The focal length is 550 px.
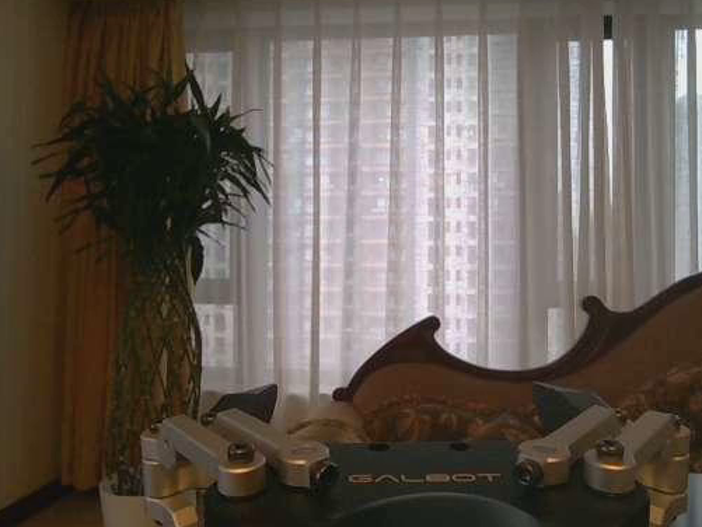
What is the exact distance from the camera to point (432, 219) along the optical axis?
2.520 m

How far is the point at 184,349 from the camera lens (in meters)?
1.955

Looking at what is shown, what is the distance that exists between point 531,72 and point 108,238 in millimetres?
1988

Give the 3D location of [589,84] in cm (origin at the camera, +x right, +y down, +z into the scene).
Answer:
(107.9, -81.0, 244.5)

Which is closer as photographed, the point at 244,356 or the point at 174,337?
the point at 174,337

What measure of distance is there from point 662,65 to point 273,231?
193.5 centimetres

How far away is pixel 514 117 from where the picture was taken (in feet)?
8.145

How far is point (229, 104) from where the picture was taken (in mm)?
2639

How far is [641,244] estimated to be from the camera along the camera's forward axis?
242.1 centimetres

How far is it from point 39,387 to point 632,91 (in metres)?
2.970

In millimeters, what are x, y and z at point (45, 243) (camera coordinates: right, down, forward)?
(-1352, -89, 2497)

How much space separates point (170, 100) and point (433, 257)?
1.295m

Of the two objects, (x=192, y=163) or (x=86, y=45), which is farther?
(x=86, y=45)

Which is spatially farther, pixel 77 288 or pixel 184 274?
pixel 77 288

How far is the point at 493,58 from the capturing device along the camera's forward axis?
8.198ft

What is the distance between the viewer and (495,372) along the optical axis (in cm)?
189.8

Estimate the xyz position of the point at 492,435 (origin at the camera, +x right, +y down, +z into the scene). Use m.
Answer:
(0.412, 0.500, 1.580)

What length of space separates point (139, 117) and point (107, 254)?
36.23 inches

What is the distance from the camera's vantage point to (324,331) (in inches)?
101.27

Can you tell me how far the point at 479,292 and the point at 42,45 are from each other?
7.234 ft

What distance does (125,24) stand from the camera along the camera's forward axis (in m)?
2.558
